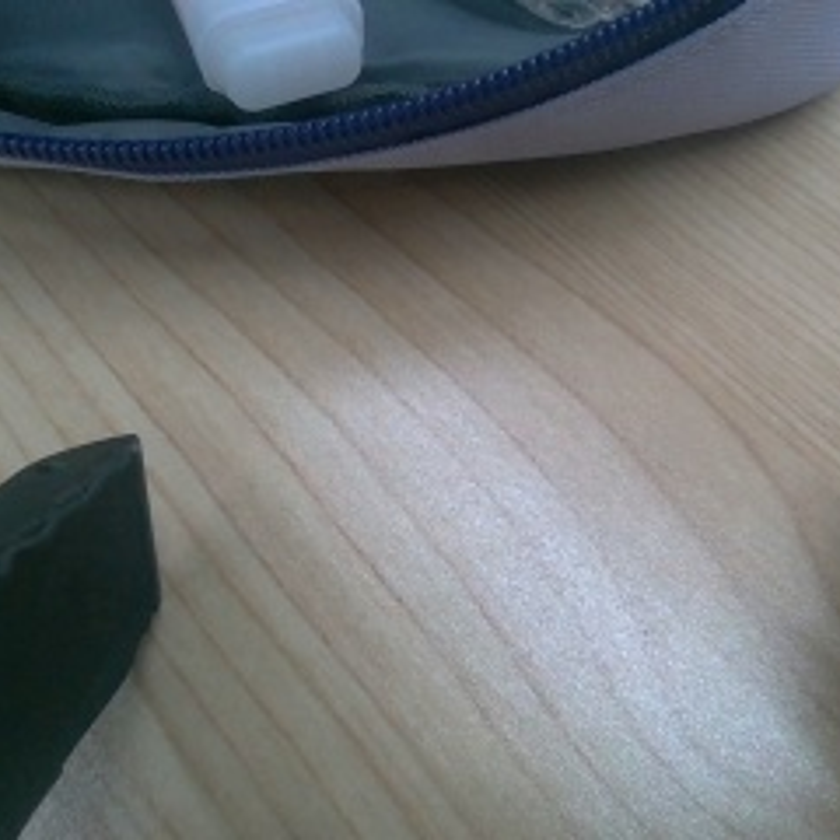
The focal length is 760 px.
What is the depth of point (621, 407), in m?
0.11
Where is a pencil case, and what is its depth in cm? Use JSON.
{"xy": [8, 82], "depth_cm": 12.2}
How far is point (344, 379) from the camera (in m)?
0.11
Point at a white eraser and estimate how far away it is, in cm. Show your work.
Location: (274, 47)
Edges: (197, 56), (362, 56)
Size in pixels = 362 - 197 = 165 px
Real size ~ 2.4 cm
Depth = focal length * real size / size in pixels = 760 * 2.4 / 165 = 11.1 cm
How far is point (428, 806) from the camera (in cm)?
8.5
